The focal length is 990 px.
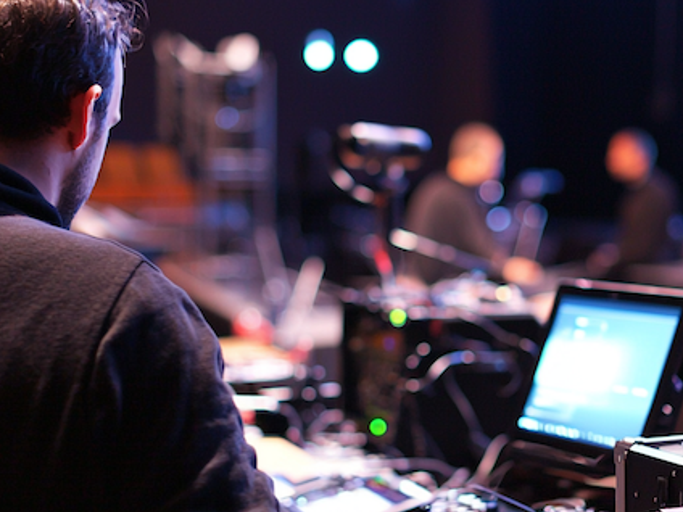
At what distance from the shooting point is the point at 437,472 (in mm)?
1921

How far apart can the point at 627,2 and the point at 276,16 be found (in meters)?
3.91

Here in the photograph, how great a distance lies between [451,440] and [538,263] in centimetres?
711

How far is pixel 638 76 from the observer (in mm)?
10054

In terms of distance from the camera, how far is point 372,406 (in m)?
2.15

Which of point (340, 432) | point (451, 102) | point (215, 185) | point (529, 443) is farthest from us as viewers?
point (451, 102)

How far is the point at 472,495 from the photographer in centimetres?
148

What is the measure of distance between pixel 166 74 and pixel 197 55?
0.94ft

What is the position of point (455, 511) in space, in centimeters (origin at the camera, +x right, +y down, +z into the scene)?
(16, 36, 139)

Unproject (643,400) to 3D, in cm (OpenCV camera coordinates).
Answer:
(43, 21, 139)

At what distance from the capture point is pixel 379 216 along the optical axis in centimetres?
232

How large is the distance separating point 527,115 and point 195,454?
10.8 m

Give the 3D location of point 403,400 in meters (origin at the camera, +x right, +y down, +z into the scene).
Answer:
(0.13, 0.29, 1.99)

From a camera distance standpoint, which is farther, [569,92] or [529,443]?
[569,92]

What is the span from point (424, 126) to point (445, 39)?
1031mm

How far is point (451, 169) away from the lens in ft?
15.5

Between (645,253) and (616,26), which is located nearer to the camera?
(645,253)

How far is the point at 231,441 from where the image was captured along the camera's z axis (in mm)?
843

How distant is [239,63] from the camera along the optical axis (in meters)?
5.10

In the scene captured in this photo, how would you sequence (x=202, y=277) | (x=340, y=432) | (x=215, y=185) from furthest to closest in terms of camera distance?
(x=202, y=277) > (x=215, y=185) > (x=340, y=432)

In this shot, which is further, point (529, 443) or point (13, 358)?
point (529, 443)

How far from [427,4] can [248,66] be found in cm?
718

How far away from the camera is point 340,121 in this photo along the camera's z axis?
464 inches
